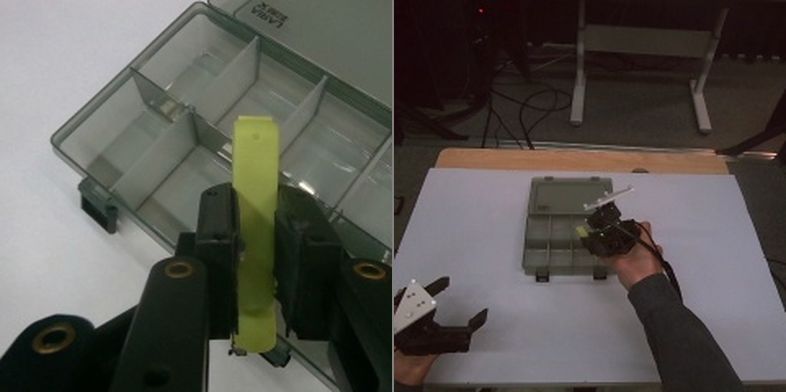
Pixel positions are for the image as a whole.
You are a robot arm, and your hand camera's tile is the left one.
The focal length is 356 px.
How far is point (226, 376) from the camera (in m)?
0.187
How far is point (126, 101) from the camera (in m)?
0.220
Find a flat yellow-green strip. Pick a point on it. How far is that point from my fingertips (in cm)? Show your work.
Where the fingertips would meet: at (246, 222), depth ≈ 11.2 cm
Flat yellow-green strip: at (257, 213), depth ≈ 9.1 cm
Forward = object depth - fingertip depth = 9.1 - 11.2 = -2.1 cm
Right of the fingertips ≈ 0.1 cm
Down from the fingertips ≈ -0.4 cm
Total distance = √(forward² + right² + down²) = √((-2.1)² + 0.1² + (-0.4)²) = 2.1 cm
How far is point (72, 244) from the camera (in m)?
0.216
